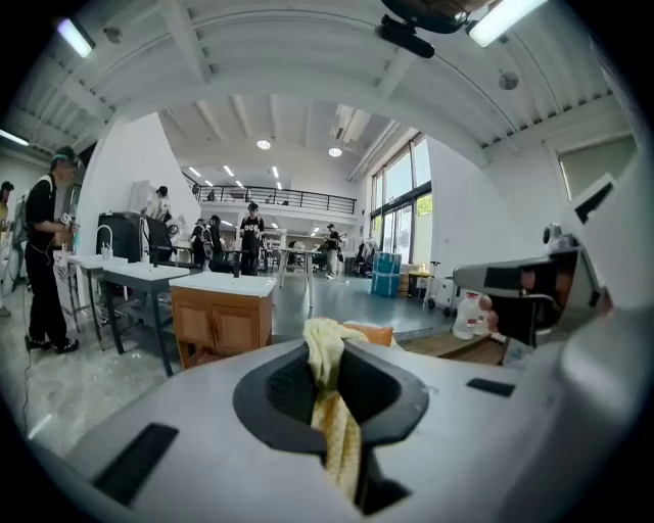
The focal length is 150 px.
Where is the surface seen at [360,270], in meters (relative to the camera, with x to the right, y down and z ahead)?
(1.353, 0.347, 6.250)

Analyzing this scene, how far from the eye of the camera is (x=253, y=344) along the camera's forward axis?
77.5cm

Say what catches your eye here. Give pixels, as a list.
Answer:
- cloth [334,419]

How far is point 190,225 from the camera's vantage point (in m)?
4.263

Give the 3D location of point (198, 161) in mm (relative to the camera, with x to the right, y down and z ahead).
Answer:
(-5771, -4503, 5022)

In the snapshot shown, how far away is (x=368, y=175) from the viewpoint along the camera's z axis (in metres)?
6.291

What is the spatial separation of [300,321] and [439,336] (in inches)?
64.07

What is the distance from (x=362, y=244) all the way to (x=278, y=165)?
502.1 cm

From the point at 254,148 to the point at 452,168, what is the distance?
7119 mm

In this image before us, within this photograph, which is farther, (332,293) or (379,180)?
(379,180)

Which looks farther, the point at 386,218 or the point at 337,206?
the point at 337,206

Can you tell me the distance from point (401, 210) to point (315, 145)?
14.878 ft

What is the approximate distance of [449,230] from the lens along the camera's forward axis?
2541 mm

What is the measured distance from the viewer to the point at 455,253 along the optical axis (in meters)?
2.393

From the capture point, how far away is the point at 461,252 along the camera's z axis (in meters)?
2.266

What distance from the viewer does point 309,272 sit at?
6.744 ft

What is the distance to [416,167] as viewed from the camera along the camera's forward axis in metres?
3.797

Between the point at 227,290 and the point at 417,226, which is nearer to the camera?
the point at 227,290
